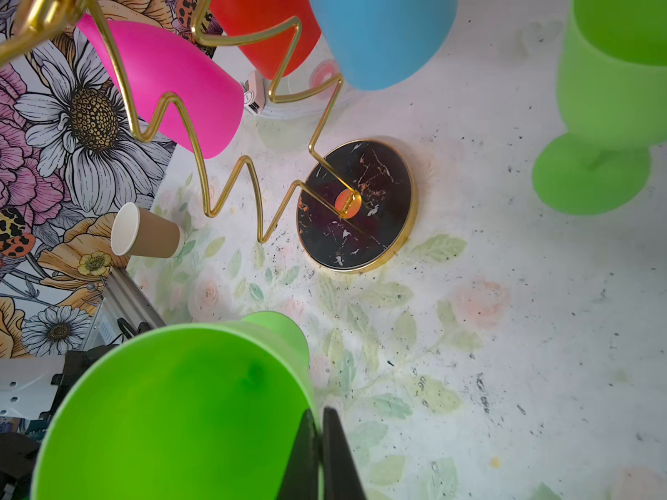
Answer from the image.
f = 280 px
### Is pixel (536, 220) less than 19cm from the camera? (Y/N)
N.

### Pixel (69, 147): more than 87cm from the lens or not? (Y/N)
N.

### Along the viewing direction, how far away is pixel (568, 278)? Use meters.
0.247m.

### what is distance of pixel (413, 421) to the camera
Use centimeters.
27.7cm.

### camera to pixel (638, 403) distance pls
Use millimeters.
212mm.

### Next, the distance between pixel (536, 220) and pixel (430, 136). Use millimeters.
140mm.

